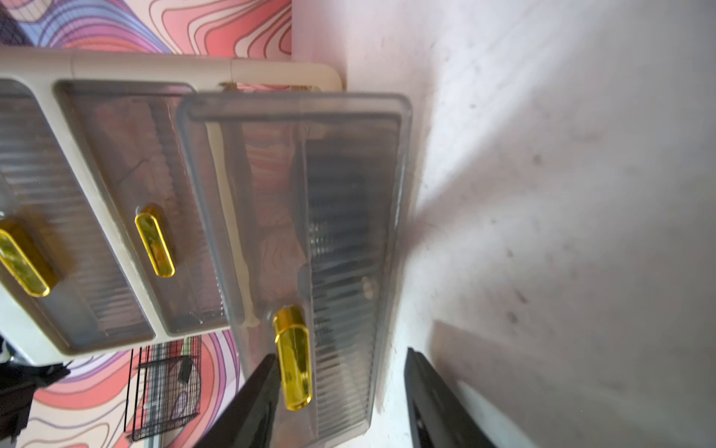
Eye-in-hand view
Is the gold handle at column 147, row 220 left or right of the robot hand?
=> left
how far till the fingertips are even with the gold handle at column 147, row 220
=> 9.6 centimeters
